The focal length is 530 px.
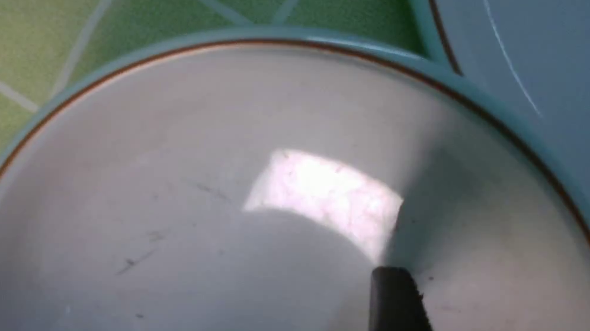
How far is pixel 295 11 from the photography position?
0.119 m

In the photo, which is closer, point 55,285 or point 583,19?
point 583,19

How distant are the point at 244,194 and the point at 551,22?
0.244 ft

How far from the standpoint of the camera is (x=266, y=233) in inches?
5.05

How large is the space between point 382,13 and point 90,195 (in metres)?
0.080

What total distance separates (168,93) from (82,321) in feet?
0.200

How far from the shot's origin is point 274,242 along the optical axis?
12.8 cm

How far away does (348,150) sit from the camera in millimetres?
120

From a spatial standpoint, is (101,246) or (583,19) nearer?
(583,19)

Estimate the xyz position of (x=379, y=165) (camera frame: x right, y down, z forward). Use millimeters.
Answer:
(19, 0, 121)

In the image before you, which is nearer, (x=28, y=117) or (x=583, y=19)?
(x=583, y=19)

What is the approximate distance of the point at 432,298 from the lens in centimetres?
12.1

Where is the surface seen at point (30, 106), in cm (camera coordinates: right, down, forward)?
(-6.5, -1.4, 13.0)

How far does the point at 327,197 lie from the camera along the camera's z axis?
12.5 centimetres

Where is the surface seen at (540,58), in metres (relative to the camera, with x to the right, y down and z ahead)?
(0.049, -0.021, 0.108)

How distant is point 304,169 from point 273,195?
1.0 centimetres

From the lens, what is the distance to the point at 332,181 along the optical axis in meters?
0.123

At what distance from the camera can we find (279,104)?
0.382 feet

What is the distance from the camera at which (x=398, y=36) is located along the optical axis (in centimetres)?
11.7

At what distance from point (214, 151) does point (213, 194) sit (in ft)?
0.037

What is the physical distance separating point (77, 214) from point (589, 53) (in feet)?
0.384
